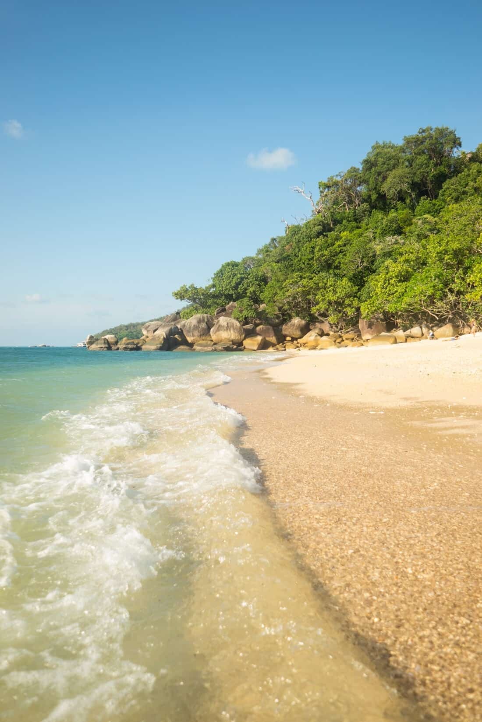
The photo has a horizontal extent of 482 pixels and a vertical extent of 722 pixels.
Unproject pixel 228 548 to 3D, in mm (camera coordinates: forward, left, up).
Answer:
(2574, 93, -1350)

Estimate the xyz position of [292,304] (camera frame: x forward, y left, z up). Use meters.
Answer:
(41.28, -5.92, 6.48)

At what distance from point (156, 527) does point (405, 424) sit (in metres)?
4.21

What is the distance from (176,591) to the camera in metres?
2.17

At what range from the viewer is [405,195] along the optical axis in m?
47.7

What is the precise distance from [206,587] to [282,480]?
1794 millimetres

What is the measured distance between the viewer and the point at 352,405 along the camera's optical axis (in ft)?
24.1

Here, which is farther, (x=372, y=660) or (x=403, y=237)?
(x=403, y=237)

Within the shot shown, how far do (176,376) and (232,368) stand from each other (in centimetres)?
419

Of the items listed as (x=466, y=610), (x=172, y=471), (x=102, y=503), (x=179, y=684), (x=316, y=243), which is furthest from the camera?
(x=316, y=243)

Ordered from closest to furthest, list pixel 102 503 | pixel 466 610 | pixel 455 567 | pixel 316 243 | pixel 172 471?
pixel 466 610, pixel 455 567, pixel 102 503, pixel 172 471, pixel 316 243

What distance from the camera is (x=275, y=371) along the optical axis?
51.7ft

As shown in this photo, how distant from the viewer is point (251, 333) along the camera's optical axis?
43.6 m

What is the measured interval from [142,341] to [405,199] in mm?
42601

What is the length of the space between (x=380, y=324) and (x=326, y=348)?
5703mm

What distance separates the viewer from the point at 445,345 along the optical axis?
18.4m

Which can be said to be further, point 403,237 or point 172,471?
point 403,237

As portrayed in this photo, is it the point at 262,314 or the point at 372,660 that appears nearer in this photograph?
the point at 372,660

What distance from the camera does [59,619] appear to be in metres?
1.99

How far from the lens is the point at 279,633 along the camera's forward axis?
177cm

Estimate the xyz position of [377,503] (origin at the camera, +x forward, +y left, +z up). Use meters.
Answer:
(3.12, -1.19, -1.24)

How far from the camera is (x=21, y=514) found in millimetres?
3240

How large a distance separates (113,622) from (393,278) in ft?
103
